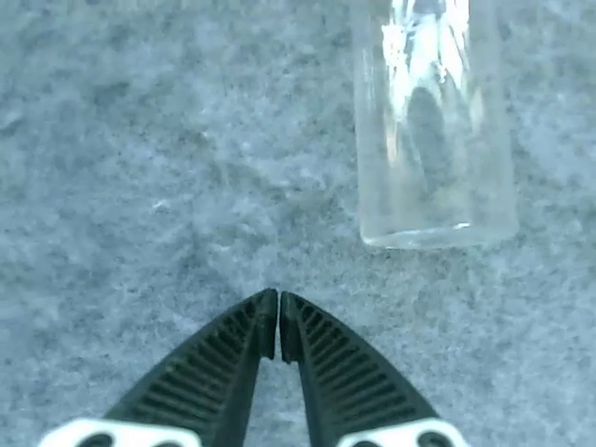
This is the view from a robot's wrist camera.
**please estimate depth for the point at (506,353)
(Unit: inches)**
Close to 5.2 inches.

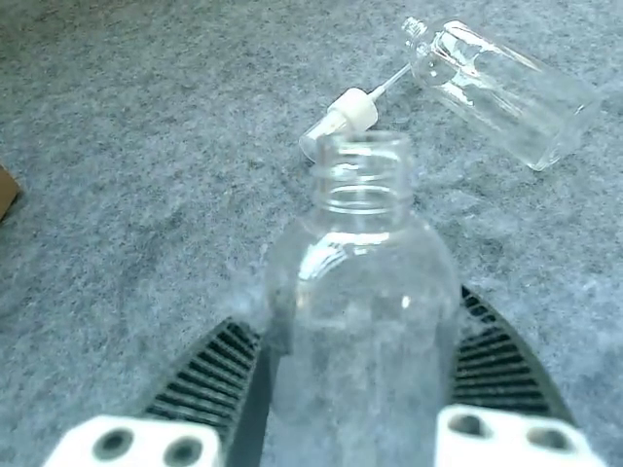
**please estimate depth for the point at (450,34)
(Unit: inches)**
Close to 9.1 inches.

